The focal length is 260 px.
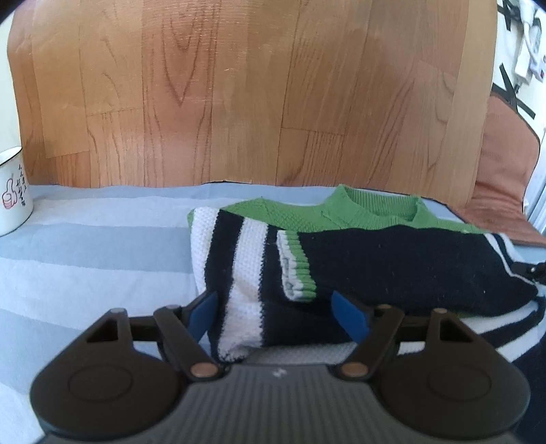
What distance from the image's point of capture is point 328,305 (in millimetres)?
158

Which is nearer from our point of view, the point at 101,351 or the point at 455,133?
the point at 101,351

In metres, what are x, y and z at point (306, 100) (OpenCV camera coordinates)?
(0.034, -0.169, 0.288)

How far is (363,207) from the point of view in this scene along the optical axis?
0.266 meters

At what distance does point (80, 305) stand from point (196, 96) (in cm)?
25.2

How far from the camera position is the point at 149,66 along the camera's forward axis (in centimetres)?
22.3

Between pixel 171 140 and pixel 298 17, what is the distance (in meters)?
0.216

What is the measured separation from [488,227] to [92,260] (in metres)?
0.538

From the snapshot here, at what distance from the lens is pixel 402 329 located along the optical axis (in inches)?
3.33

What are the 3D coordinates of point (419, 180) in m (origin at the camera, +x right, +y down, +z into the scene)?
(0.235, -0.092, 0.377)

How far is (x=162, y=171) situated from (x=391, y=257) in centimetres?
28.3

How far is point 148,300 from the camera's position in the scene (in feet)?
0.529

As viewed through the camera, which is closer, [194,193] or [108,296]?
[108,296]

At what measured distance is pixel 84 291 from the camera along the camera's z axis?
0.152m

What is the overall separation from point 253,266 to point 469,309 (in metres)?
0.180

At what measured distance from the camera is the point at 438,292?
0.559 ft

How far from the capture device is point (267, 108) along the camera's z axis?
0.288 meters

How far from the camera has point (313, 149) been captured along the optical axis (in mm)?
331

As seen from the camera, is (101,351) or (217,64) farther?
(217,64)

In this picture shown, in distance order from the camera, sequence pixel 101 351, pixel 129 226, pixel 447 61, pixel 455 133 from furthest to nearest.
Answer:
1. pixel 455 133
2. pixel 447 61
3. pixel 129 226
4. pixel 101 351

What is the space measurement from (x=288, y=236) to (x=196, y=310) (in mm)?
108

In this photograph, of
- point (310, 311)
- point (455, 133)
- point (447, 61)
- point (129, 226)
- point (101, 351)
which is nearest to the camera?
point (101, 351)

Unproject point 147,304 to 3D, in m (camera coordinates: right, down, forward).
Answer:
(-0.092, 0.048, 0.159)
